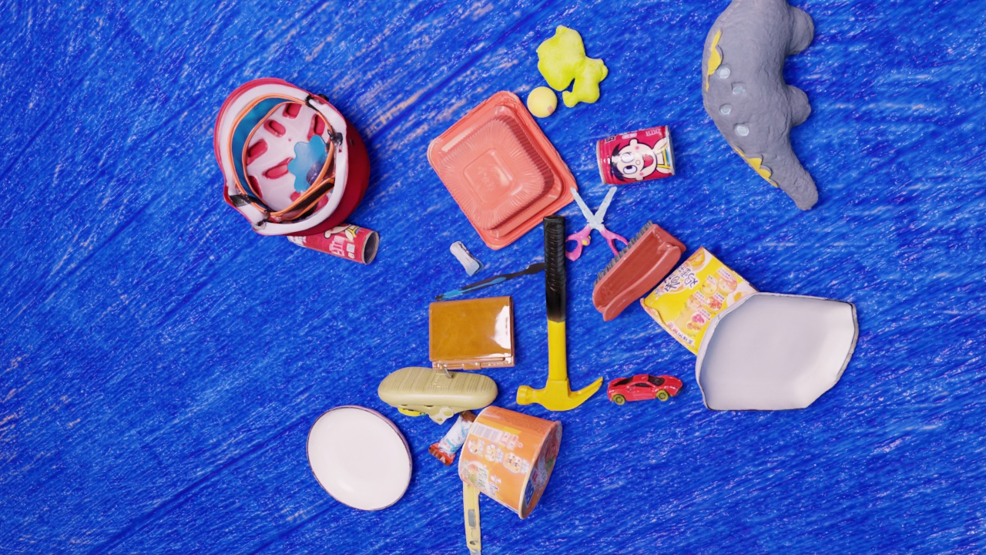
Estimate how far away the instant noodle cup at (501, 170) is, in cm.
98.0
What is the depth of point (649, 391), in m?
0.999
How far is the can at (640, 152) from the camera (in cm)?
92.6
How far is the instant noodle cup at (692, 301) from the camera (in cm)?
92.1
